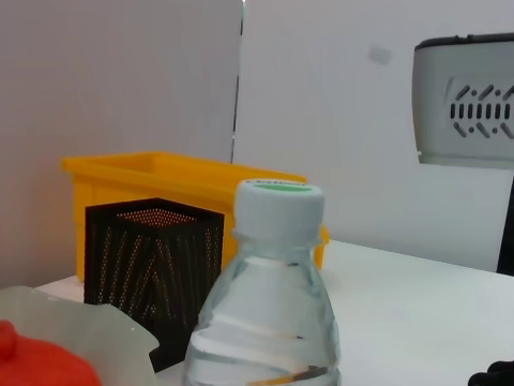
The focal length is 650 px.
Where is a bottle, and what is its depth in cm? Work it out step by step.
Pixel: (260, 376)
Endpoints: (192, 334), (338, 341)
Apparent size = √((338 − 192)² + (341 − 334)²) = 146 px
True size ≈ 5.2 cm
Depth = focal length × true size ÷ apparent size = 650 × 5.2 ÷ 146 = 23.2 cm
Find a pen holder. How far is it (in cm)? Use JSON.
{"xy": [153, 273], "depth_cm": 44.7}
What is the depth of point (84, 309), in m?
0.426
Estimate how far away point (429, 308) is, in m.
0.677
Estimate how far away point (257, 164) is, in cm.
95.2
